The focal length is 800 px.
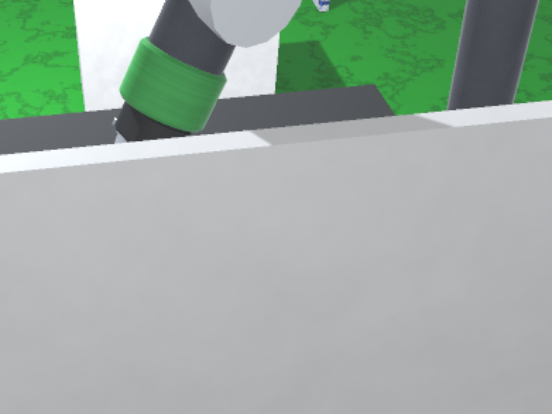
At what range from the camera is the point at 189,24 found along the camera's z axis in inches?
23.02

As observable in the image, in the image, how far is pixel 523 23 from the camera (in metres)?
0.799

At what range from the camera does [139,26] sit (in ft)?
8.543

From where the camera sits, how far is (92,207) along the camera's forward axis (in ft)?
1.717

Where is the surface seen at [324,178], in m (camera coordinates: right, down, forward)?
(0.032, -0.019, 0.560)

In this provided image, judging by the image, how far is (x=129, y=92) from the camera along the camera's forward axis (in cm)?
60.4

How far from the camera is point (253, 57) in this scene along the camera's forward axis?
2794mm

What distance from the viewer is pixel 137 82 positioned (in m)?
0.599

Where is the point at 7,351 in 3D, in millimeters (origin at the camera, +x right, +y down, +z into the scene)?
(-206, 111, 588)

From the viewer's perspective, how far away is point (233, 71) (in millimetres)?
2807

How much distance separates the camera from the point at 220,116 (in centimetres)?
152.3
